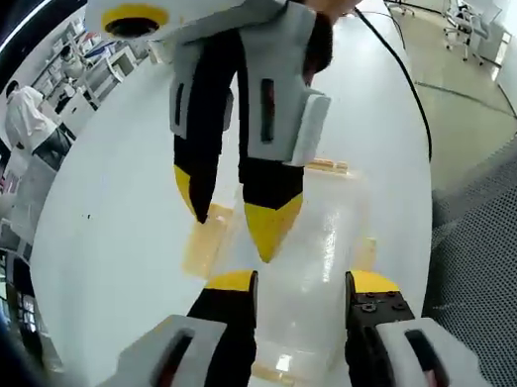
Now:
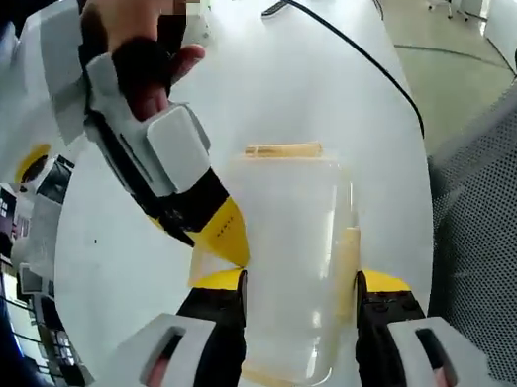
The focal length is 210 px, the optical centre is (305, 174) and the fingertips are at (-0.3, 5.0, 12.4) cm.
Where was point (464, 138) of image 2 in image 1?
[468, 176]
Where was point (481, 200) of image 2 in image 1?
[476, 231]
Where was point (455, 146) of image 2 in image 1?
[459, 183]
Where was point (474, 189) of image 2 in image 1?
[471, 221]
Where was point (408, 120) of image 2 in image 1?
[421, 152]
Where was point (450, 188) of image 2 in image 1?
[448, 219]
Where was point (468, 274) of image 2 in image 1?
[460, 298]
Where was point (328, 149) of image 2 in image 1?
[352, 170]
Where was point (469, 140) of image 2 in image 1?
[472, 178]
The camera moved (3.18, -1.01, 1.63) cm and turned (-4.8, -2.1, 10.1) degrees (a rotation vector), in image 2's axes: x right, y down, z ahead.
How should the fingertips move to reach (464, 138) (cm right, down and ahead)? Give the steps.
Match in image 1: (468, 176)
Lens distortion: too large to triangulate
Estimated depth ≈ 15.8 cm
Right of the camera ≈ 15.3 cm
Down from the camera ≈ -3.5 cm
Offset = (right, down, depth) - fingertips = (15.3, -3.5, 15.8) - (-0.3, 5.0, 12.4) = (15.6, -8.5, 3.4) cm
Between the fingers? no
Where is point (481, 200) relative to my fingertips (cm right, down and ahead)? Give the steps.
Match in image 1: (476, 231)
Lens distortion: too large to triangulate
Estimated depth ≈ 14.2 cm
Right of the camera ≈ 16.4 cm
Down from the camera ≈ 2.4 cm
Offset = (right, down, depth) - fingertips = (16.4, 2.4, 14.2) - (-0.3, 5.0, 12.4) = (16.7, -2.6, 1.8) cm
Between the fingers? no
